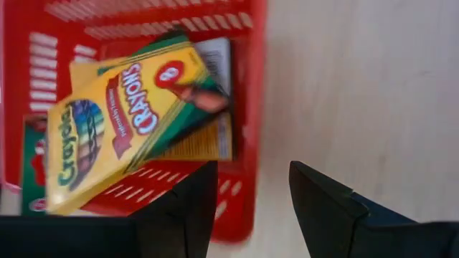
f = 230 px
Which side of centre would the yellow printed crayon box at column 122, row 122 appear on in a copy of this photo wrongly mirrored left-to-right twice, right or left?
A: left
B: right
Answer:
A
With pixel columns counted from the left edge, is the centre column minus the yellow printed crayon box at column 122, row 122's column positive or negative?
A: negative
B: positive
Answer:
B
